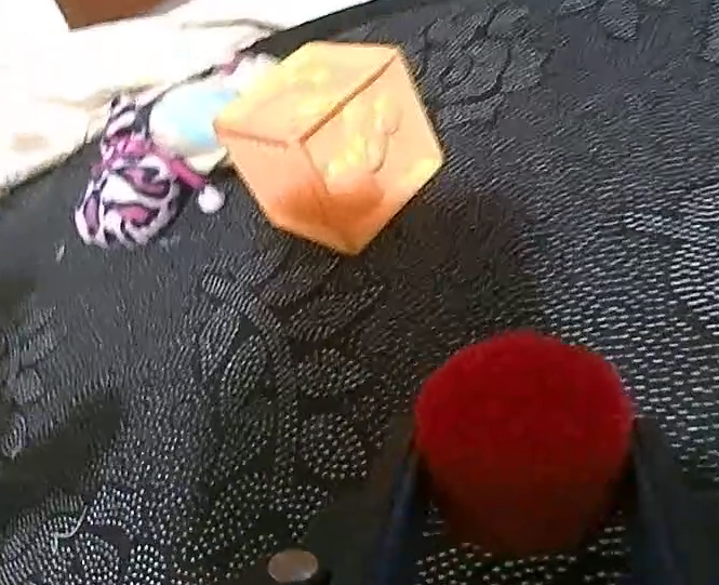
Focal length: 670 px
Need depth of the surface at column 554, row 173 from the camera. It's about 21.8 cm away.
How far away does the surface at column 324, row 164 sit from the point where this was shot? About 21.4 cm.
Distance of the surface at column 505, row 252 from camera < 30 cm? yes
Give me the range from the camera to the surface at column 336, row 61. 23.0 cm or so.
Please report the distance between the lens and the surface at column 61, row 316. Around 30.1 cm.
Compute the norm of the vector from the surface at column 336, row 61 to the surface at column 61, row 316. Around 18.0 cm.
